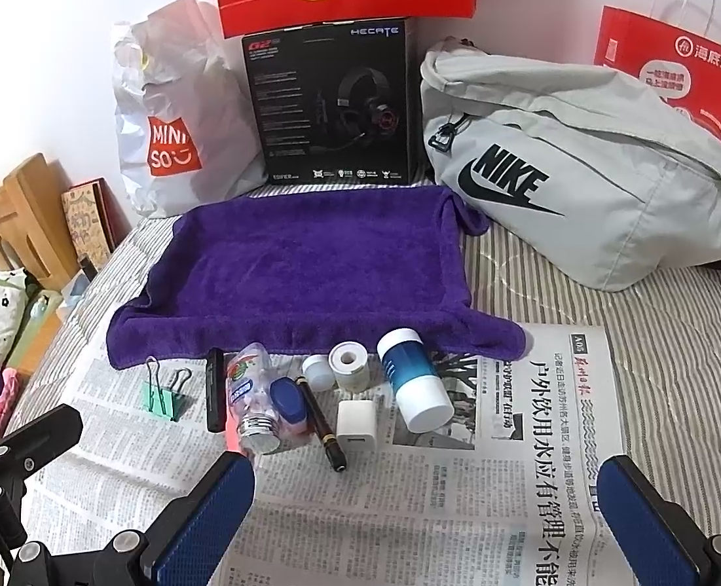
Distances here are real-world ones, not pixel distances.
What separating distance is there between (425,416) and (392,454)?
39 mm

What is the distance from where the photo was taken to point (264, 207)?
488mm

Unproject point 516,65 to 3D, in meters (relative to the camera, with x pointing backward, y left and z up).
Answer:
(-0.349, -0.149, 0.243)

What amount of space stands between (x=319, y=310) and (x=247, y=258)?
13.3cm

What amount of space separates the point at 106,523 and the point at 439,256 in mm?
399

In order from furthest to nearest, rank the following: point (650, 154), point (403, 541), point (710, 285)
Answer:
point (710, 285), point (650, 154), point (403, 541)

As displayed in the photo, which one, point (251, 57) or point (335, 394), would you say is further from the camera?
point (251, 57)

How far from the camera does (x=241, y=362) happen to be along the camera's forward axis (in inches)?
11.95

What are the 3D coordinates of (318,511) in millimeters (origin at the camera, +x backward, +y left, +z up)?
(-233, 32, -139)

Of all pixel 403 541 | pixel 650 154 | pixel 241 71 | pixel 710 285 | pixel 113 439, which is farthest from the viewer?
pixel 241 71

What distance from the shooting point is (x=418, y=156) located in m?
0.54

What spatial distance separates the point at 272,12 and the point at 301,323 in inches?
15.05

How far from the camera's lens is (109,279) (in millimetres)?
488

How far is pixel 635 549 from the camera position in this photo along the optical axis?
0.06 meters

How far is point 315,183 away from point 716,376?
1.806ft

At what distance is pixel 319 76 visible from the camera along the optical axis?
45.2 centimetres

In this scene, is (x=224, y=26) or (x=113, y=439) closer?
(x=113, y=439)

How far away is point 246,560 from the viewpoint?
213mm

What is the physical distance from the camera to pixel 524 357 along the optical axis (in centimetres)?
30.5

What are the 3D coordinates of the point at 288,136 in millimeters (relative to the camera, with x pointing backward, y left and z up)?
(-523, 104, 216)

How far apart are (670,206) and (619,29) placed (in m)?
0.25

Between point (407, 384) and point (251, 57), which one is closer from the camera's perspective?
point (407, 384)

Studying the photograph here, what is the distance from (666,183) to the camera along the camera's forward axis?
25.0 cm
